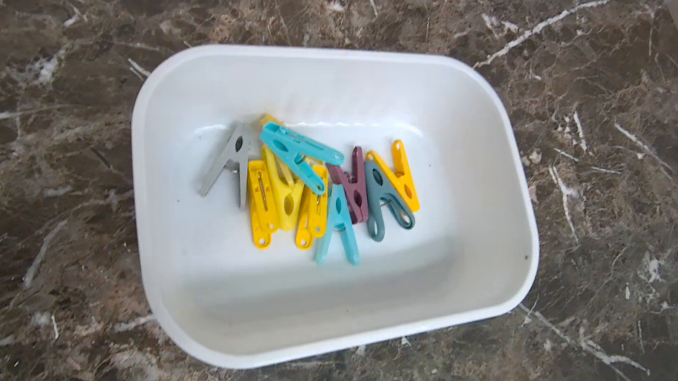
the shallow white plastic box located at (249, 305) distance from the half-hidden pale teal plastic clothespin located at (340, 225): 83 millimeters.
